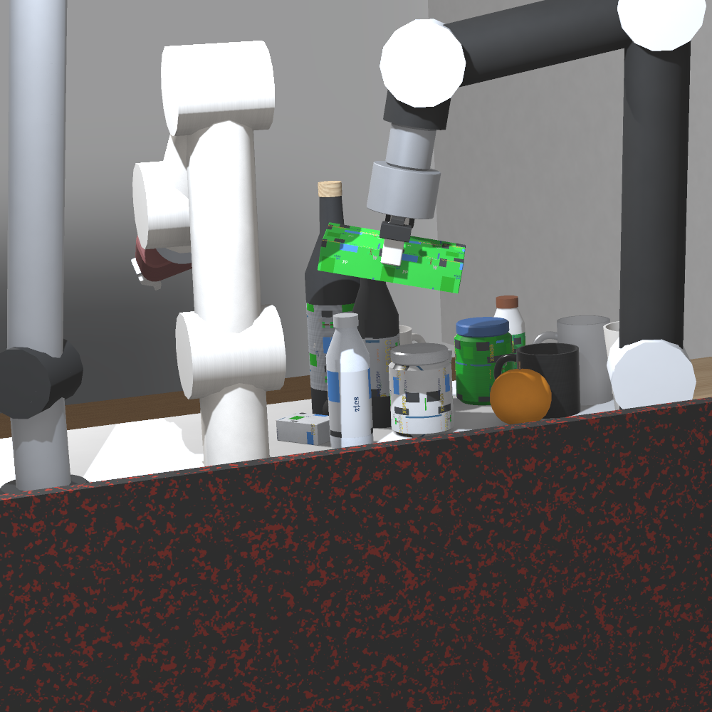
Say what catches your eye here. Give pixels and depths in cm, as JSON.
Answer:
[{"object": "jar", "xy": [421, 390], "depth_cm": 238.2}, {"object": "box", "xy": [304, 428], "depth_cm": 239.3}]

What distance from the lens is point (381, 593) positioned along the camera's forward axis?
1.880m

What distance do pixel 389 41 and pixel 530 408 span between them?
50.7 cm

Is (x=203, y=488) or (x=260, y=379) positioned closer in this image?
(x=203, y=488)

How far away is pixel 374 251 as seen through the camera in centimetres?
220.8

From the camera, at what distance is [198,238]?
6.803ft

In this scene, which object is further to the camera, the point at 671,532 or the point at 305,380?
the point at 305,380

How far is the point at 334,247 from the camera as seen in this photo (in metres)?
2.210

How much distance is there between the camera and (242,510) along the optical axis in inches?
71.51

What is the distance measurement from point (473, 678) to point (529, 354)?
0.627m

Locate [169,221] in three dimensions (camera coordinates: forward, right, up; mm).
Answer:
(2096, -198, 143)

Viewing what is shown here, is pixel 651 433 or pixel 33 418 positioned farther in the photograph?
pixel 33 418

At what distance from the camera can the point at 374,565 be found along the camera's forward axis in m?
1.872

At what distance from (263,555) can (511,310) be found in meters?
0.907

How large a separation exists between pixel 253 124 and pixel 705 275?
4.375 m

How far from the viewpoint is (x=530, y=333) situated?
721.3cm

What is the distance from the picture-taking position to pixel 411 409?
2389 mm

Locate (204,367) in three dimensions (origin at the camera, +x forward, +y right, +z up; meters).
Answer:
(2.079, -0.160, -0.012)
